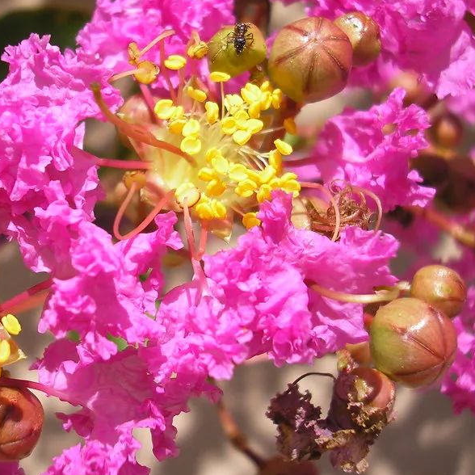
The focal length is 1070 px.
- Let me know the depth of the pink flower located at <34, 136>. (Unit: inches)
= 3.5
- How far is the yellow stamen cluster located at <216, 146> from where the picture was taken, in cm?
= 10.2
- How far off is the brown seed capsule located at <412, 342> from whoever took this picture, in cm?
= 9.2
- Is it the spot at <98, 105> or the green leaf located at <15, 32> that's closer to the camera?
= spot at <98, 105>
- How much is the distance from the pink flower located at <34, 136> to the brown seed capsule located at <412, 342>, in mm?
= 37
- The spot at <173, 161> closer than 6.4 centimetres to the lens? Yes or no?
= no
